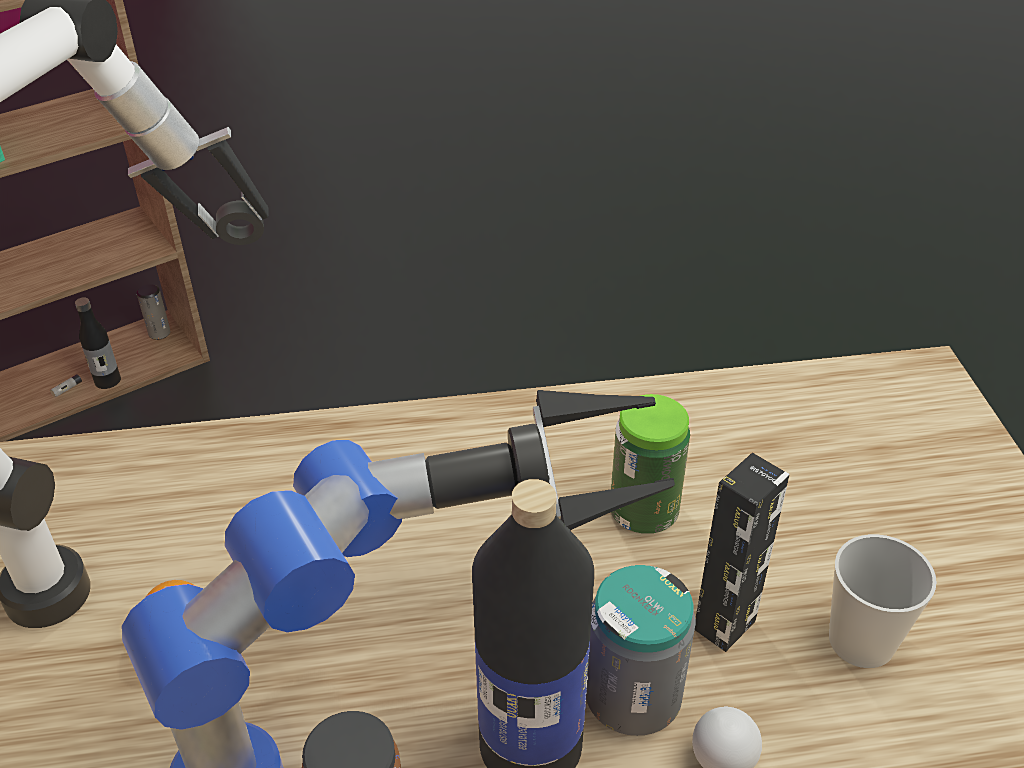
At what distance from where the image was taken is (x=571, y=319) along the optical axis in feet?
9.185

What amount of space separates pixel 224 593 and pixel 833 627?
0.547 meters

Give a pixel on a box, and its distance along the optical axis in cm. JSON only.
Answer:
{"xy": [739, 549], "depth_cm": 93.5}

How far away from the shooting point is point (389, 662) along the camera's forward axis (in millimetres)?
1019

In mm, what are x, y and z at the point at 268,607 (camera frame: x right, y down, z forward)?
(-165, 152, 761)

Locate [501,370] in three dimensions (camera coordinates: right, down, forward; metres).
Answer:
(-0.025, -0.032, 2.656)

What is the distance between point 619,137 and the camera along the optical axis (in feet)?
11.395

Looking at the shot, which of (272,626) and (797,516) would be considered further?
(797,516)

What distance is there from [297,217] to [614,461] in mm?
2234

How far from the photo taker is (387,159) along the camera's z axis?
3.381 meters

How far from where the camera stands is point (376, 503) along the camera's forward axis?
92.1 centimetres

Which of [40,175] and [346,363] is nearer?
[346,363]

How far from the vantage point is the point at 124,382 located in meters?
2.607

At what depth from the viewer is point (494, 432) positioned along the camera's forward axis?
1.242m

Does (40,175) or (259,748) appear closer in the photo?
(259,748)

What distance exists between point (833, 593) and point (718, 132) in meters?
2.708

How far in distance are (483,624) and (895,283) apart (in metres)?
2.373

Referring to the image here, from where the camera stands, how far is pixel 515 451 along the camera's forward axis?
93.4 centimetres
